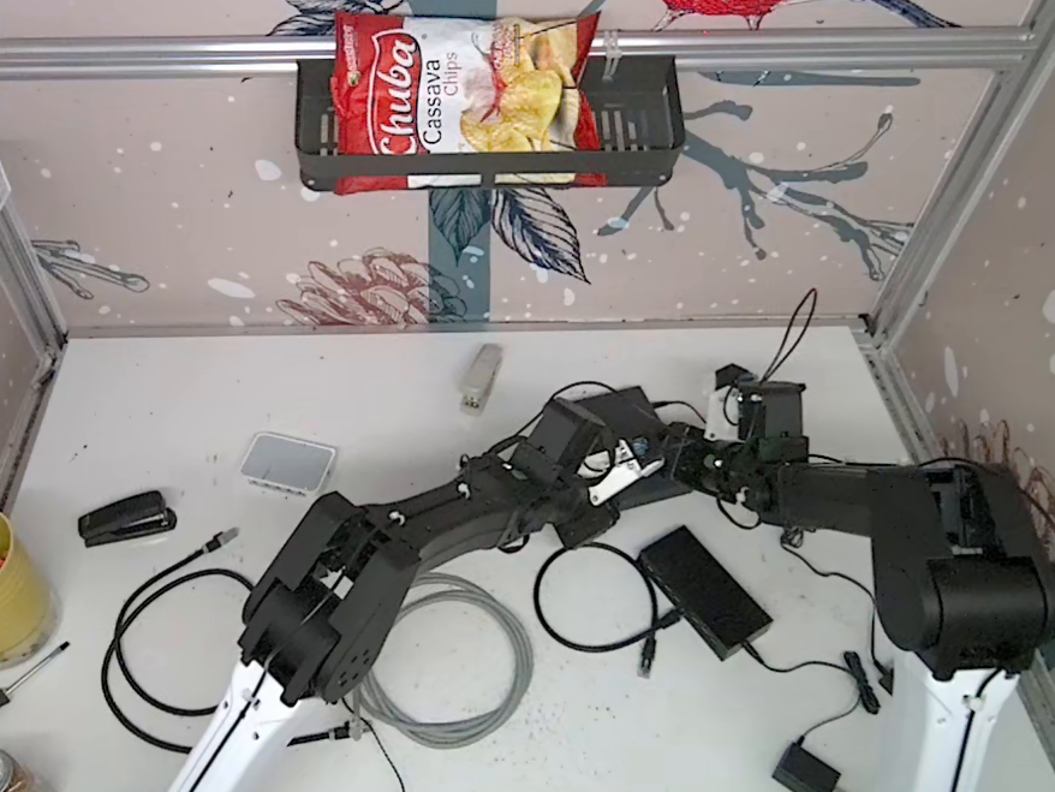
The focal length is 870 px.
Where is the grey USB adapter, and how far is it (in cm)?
(483, 365), 114.7 cm
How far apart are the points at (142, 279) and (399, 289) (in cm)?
35.8
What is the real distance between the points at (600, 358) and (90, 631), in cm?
72.3
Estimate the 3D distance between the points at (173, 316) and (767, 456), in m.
0.828
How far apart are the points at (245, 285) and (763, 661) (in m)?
0.807
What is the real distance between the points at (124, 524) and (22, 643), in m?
0.167
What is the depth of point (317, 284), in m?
1.228
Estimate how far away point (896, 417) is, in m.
1.154
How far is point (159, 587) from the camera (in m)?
0.974
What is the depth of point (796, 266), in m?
1.211
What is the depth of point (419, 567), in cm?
62.2
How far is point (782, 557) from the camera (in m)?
1.004
